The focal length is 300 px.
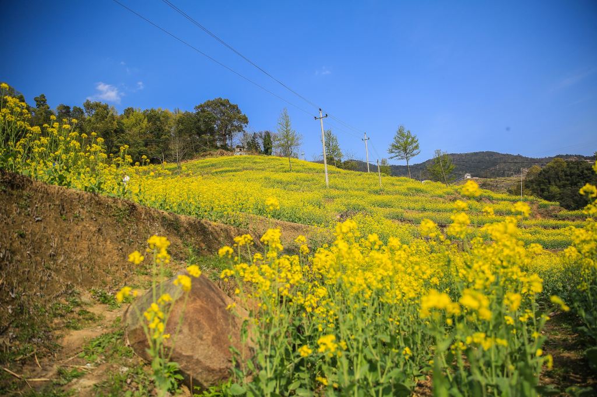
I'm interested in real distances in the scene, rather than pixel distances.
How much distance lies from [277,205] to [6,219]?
4.05 meters

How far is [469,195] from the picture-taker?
355 cm

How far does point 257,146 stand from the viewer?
70.7 m

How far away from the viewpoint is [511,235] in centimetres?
288

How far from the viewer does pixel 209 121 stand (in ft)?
217

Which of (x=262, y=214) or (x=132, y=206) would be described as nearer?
(x=132, y=206)

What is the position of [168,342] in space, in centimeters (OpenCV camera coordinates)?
(-146, 162, 337)

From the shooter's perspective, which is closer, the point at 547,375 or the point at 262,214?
the point at 547,375

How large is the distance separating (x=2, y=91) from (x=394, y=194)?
25.9m

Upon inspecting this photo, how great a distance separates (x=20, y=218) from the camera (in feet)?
15.2

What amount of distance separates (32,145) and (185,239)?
489cm

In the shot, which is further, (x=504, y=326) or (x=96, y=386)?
(x=96, y=386)

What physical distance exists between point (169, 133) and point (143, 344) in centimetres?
6369

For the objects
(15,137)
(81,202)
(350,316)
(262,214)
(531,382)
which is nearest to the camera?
(531,382)

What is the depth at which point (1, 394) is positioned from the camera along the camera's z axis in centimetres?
271

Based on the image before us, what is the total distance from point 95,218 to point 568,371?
7.43 m

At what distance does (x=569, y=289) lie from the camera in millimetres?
5387

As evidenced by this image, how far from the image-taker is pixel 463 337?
2482 mm

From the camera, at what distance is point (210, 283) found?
4570 millimetres

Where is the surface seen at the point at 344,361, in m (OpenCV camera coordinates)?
(0.37, 1.32, 2.41)

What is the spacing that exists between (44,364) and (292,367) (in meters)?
2.66

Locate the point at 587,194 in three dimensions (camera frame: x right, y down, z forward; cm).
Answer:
(354, -5, 366)

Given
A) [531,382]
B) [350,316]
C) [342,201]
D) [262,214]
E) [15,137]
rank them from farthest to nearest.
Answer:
[342,201] > [262,214] > [15,137] > [350,316] > [531,382]
